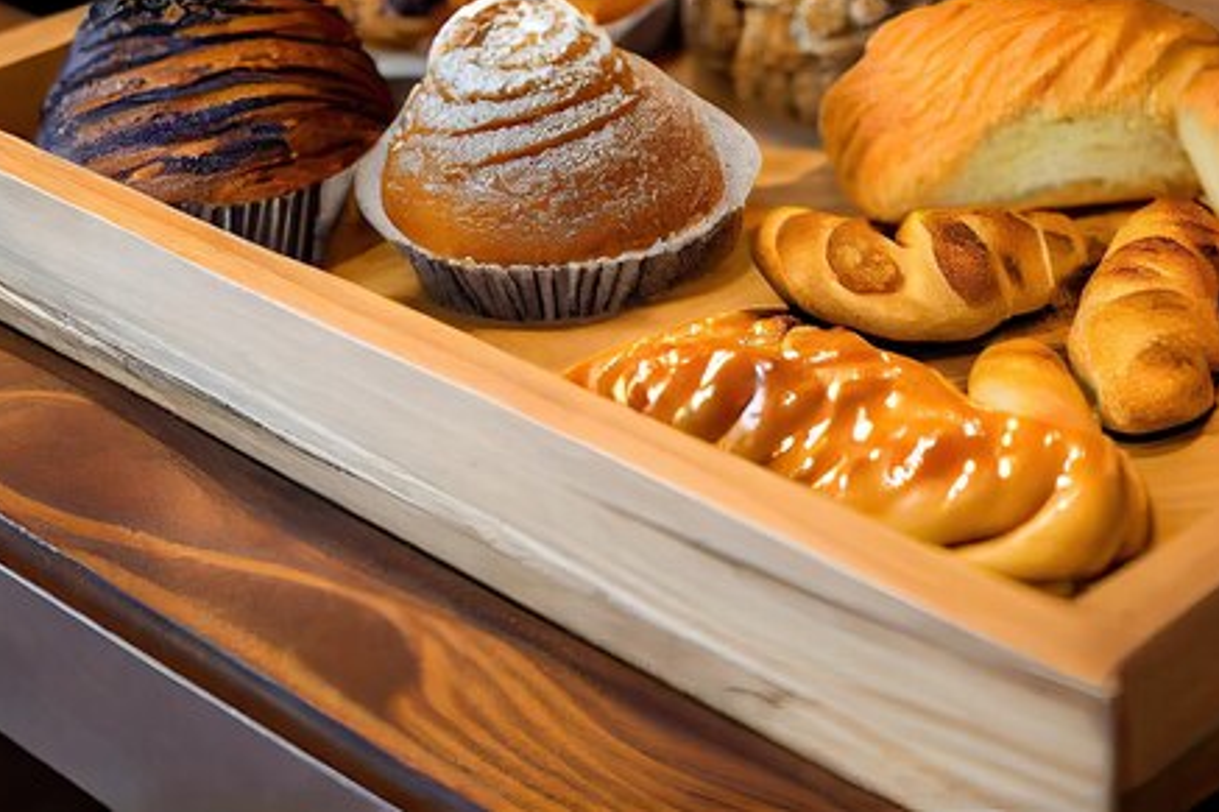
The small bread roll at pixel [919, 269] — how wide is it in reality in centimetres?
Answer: 3.1
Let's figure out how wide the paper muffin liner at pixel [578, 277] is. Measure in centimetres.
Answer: 8.0
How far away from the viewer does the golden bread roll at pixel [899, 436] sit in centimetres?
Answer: 71.3
